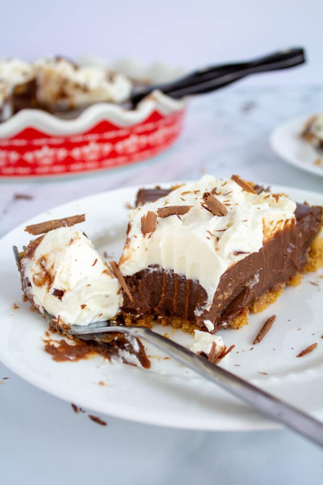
Tip to tip, the chocolate smear on plate at pixel (96, 348) measures about 4.5 cm.
Seen from the camera, the chocolate smear on plate at pixel (96, 348) lies at a depth of 34.5 cm.
